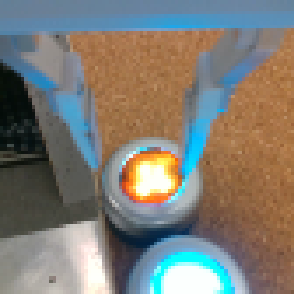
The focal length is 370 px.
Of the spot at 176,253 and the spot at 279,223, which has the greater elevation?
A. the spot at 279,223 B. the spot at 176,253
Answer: B. the spot at 176,253
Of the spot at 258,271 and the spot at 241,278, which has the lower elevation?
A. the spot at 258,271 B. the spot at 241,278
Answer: A. the spot at 258,271
